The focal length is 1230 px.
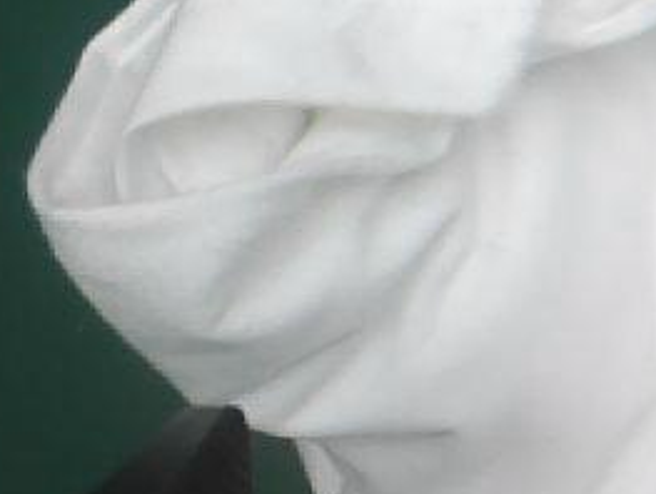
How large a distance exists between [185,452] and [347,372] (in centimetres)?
11.4

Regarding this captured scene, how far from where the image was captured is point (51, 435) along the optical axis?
0.318 meters

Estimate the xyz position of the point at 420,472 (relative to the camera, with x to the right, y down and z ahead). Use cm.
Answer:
(1.8, 4.3, 23.8)

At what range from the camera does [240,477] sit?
0.119 metres

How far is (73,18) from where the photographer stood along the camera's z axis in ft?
1.141

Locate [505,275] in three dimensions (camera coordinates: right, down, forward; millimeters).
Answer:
(32, 5, 223)

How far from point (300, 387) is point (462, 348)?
0.097 ft

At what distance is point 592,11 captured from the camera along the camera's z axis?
0.221 metres

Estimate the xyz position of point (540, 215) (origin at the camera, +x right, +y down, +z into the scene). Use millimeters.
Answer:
(39, -6, 227)

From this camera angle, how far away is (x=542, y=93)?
0.764ft

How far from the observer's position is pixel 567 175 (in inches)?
9.08

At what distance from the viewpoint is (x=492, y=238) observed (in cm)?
22.4

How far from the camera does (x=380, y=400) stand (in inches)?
8.77

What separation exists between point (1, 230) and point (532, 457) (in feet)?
0.563

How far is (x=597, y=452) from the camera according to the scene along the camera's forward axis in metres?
0.233
